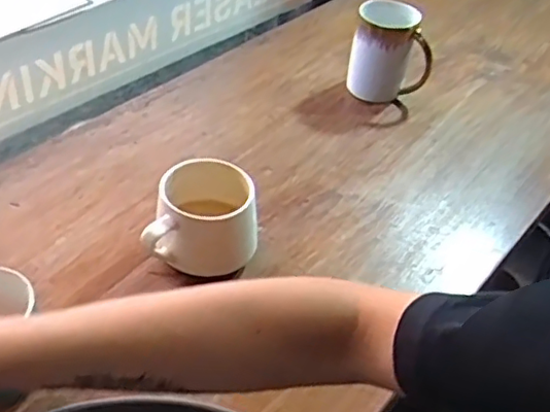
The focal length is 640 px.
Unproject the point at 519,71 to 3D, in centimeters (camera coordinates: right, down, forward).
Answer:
(30.5, -16.8, 80.8)

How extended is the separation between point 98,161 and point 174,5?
0.308 metres

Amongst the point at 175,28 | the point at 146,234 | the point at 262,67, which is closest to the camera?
the point at 146,234

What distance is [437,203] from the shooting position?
632 millimetres

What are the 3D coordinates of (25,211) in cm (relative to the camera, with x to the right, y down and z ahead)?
(-22.9, 0.5, 58.0)

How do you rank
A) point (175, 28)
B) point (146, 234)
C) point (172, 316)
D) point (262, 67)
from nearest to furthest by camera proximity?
1. point (172, 316)
2. point (146, 234)
3. point (262, 67)
4. point (175, 28)

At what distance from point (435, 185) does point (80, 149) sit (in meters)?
0.365

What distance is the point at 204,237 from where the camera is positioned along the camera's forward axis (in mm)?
507

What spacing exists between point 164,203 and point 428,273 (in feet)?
0.783

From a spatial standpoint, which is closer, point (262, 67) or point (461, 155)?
point (461, 155)

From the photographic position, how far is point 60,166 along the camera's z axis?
2.082ft

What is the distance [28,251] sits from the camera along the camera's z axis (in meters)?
0.542

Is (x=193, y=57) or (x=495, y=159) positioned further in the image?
(x=193, y=57)

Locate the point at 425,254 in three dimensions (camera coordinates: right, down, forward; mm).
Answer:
(137, 45, 583)

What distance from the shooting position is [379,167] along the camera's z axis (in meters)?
0.665

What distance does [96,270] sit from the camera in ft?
1.781

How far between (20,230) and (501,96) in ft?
1.858

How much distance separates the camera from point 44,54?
734mm

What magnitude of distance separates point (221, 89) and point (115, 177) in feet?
0.628

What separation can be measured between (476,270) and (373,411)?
0.196 metres

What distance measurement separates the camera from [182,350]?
13.56 inches

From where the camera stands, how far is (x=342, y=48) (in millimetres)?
882

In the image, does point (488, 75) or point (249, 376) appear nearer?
point (249, 376)
